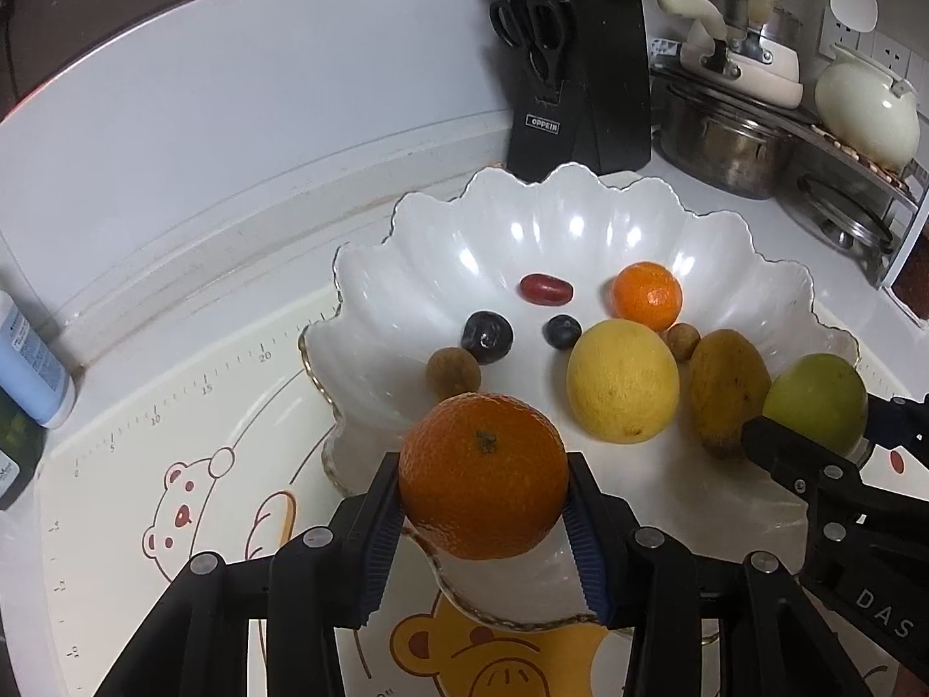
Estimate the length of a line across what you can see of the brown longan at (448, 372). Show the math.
Actual size ≈ 2.6 cm
Opposite edges: (427, 378), (478, 365)
Size in pixels = sqrt((478 - 427)^2 + (378 - 365)^2) = 53 px
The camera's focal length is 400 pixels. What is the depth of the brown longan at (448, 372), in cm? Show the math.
Depth = focal length * actual size / size in pixels = 400 * 2.6 / 53 = 19.6 cm
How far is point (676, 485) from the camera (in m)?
0.176
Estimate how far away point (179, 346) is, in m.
0.251
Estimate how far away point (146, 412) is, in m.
0.213
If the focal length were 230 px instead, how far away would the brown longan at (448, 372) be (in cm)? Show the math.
Depth = focal length * actual size / size in pixels = 230 * 2.6 / 53 = 11.3 cm
